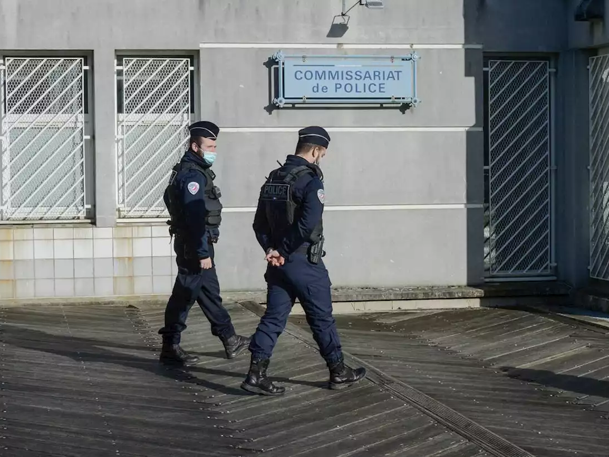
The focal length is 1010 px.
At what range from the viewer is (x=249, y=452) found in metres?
5.80

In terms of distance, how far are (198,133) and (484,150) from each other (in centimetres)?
494

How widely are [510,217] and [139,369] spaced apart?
555cm

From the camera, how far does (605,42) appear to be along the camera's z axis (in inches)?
424

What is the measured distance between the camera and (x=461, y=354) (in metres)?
8.91

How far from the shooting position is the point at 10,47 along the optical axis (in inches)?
432

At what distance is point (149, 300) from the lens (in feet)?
36.8

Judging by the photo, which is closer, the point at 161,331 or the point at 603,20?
the point at 161,331

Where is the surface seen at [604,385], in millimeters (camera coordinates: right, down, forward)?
(2250, 1176, 7619)

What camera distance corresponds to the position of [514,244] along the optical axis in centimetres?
1198

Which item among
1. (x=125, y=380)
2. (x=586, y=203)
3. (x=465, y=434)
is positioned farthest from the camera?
(x=586, y=203)

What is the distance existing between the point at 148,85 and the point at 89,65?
2.23ft

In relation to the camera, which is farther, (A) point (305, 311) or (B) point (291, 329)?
(B) point (291, 329)

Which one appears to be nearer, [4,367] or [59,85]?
[4,367]

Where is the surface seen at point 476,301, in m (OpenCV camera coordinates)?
(1.96, 0.83, 11.57)

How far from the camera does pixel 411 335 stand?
9.86 meters

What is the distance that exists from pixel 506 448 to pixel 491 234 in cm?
634

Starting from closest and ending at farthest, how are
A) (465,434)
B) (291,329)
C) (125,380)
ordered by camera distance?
(465,434)
(125,380)
(291,329)

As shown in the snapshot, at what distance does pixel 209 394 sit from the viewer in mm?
7191

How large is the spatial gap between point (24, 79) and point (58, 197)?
1.36m

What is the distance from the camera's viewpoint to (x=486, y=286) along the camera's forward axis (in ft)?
38.4

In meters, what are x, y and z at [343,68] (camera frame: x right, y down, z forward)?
(0.44, -1.79, 11.33)

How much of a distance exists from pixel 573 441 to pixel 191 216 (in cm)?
323
